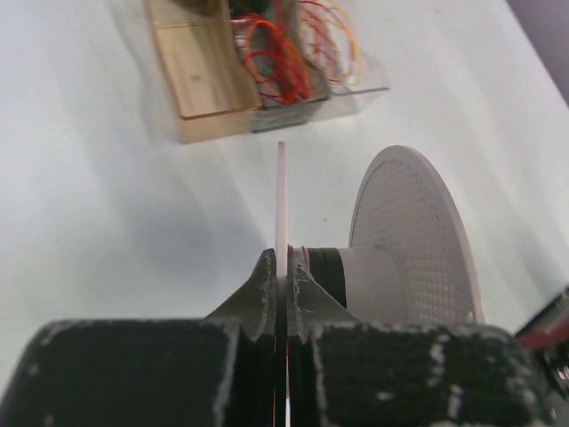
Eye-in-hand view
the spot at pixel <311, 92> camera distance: 0.380 metres
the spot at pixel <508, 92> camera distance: 0.562 metres
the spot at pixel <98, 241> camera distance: 0.332 metres
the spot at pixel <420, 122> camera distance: 0.489 metres
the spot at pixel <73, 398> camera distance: 0.030 metres
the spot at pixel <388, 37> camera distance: 0.508 metres
